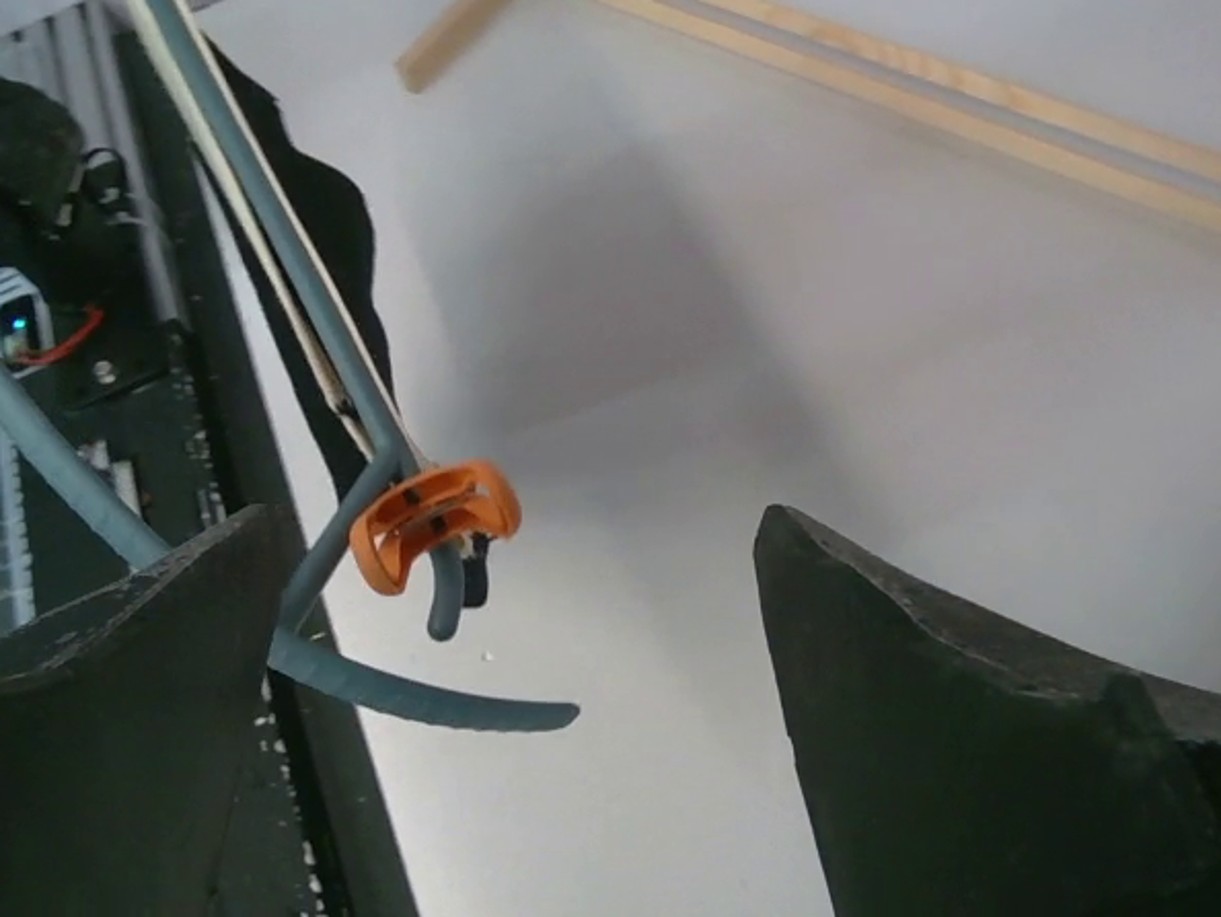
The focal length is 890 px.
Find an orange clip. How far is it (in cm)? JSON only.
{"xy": [453, 500], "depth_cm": 18.6}
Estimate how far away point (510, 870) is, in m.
0.395
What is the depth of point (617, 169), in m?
0.564
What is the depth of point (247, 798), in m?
0.427
